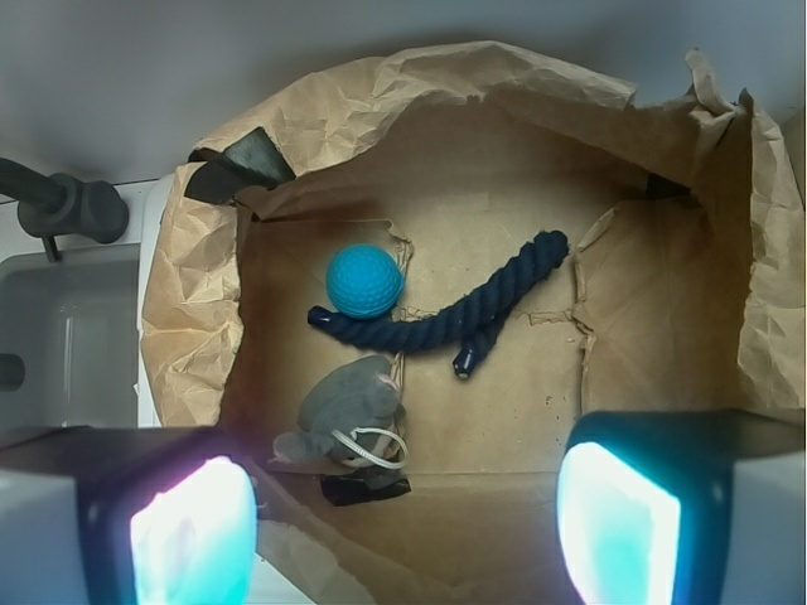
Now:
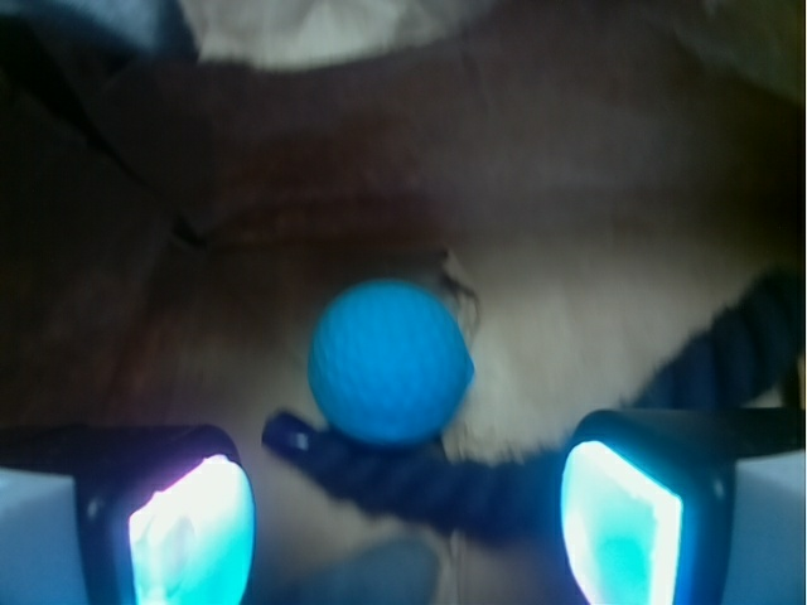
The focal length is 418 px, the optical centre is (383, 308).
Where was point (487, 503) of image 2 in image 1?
[406, 339]
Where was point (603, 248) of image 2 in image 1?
[480, 208]
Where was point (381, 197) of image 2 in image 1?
[356, 185]
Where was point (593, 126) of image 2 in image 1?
[468, 144]
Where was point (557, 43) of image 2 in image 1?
[437, 115]
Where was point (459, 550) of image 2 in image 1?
[400, 361]
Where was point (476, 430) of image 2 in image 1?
[409, 309]
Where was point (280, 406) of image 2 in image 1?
[314, 305]
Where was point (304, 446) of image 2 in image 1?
[327, 319]
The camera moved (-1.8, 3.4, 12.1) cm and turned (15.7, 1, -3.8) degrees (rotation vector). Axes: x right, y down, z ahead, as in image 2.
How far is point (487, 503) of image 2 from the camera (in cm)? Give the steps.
Same point in image 1: (406, 339)
Lens distortion: small
With the camera's turn undone = (406, 339) rotated by (-15.7, -1, 3.8) degrees = (394, 461)
Shift in x = 394 - 487 = -93 px
Pixels from centre = 394 - 383 = 11 px
Depth = (focal length × move right - pixels from centre × move ahead) / shift = (418 × (-1.8) - 11 × 12.1) / (-93) = (-752.4 - 133.1) / (-93) = -885.5 / (-93) = 9.5 cm
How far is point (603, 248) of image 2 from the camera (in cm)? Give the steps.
Same point in image 1: (480, 208)
Lens distortion: small
With the camera's turn undone = (480, 208) rotated by (-15.7, -1, 3.8) degrees = (472, 331)
Shift in x = 472 - 603 = -131 px
Pixels from centre = 472 - 383 = 89 px
Depth = (focal length × move right - pixels from centre × move ahead) / shift = (418 × (-1.8) - 89 × 12.1) / (-131) = (-752.4 - 1076.9) / (-131) = -1829.3 / (-131) = 14.0 cm
